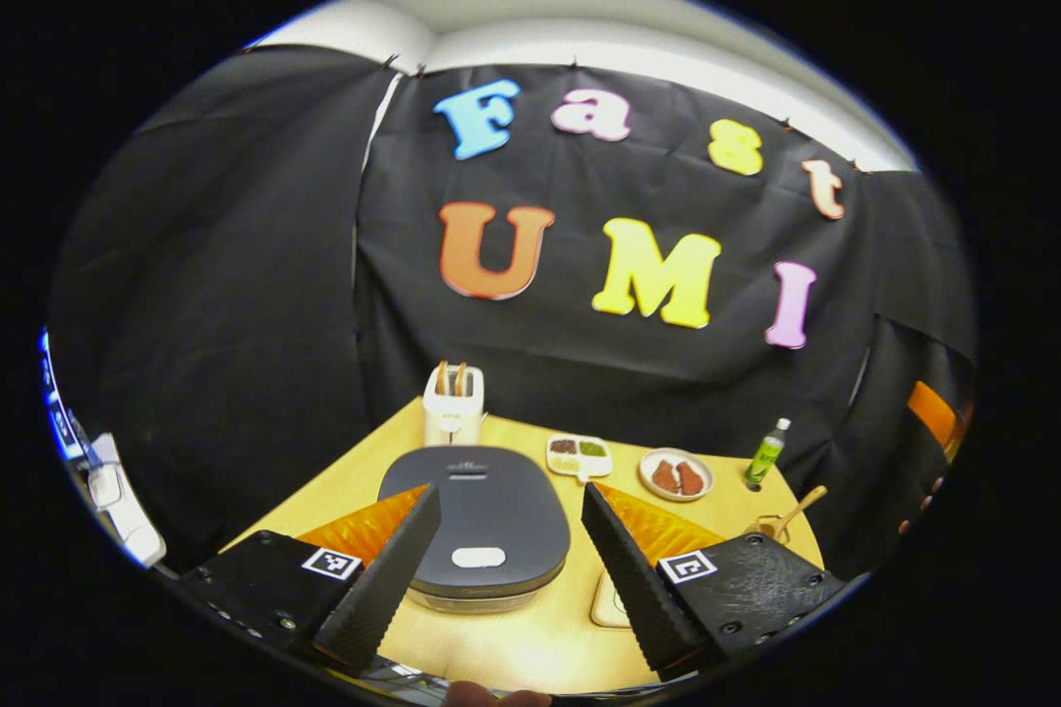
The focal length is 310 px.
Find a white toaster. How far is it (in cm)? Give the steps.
Location: (457, 406)
Opposite edges: (422, 404), (483, 403)
Span in pixels = √((483 − 422)² + (404 − 403)²) = 61 px
Real span ≈ 11.4 cm
Distance = focal length × real span ÷ span in pixels = 310 × 11.4 ÷ 61 = 57.9 cm
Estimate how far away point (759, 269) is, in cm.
66.3
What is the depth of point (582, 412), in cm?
86.9
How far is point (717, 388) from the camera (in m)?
0.776
